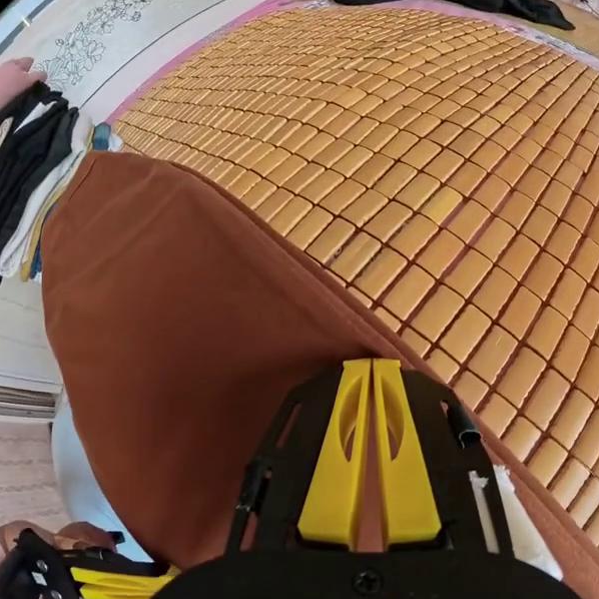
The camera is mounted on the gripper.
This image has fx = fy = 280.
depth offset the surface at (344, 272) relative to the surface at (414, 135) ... -0.041 metres
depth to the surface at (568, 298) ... 0.161 metres
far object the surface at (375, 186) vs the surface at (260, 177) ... The surface at (260, 177)
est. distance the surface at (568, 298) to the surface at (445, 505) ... 0.225 metres
